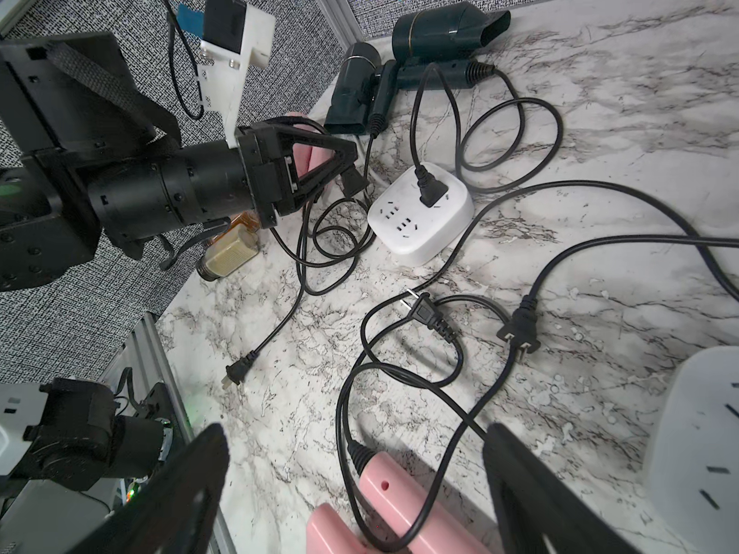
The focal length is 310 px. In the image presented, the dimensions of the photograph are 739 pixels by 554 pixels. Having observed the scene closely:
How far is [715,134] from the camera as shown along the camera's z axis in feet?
0.828

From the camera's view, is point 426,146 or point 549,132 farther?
point 426,146

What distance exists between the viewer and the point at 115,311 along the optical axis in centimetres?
60.5

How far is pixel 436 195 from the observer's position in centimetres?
32.4

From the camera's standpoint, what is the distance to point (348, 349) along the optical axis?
0.339 m

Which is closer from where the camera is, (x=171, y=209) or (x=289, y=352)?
(x=171, y=209)

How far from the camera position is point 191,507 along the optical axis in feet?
0.250

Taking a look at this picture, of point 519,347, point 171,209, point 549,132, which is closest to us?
point 171,209

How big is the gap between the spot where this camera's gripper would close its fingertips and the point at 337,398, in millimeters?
234

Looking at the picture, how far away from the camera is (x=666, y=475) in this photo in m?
0.169

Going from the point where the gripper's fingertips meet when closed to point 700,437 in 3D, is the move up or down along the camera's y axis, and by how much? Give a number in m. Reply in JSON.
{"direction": "down", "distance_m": 0.028}

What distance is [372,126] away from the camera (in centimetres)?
47.0

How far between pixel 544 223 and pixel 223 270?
0.470 metres

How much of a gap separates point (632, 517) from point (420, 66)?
1.682 feet

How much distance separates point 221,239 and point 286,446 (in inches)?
13.20

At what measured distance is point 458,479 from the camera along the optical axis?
9.33 inches

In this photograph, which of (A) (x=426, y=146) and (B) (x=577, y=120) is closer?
(B) (x=577, y=120)

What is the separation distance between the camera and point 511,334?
0.250 m

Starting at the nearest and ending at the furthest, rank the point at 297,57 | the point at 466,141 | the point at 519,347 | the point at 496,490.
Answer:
the point at 496,490 < the point at 519,347 < the point at 466,141 < the point at 297,57

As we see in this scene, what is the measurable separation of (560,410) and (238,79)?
0.306m

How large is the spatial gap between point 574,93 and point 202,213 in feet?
1.272

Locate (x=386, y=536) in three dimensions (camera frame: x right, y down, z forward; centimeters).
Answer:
(1.3, 18.5, 24.2)

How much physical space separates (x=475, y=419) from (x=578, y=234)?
0.169 metres

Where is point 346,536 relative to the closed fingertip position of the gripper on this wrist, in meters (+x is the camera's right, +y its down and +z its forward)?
(-0.013, 0.114, 0.115)

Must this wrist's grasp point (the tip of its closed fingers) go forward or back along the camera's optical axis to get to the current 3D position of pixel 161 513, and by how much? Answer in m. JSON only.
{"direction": "back", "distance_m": 0.033}

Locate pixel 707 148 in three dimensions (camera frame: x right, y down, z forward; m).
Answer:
(0.263, -0.093, 0.251)

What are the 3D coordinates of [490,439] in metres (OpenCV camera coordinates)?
(0.036, 0.045, 0.096)
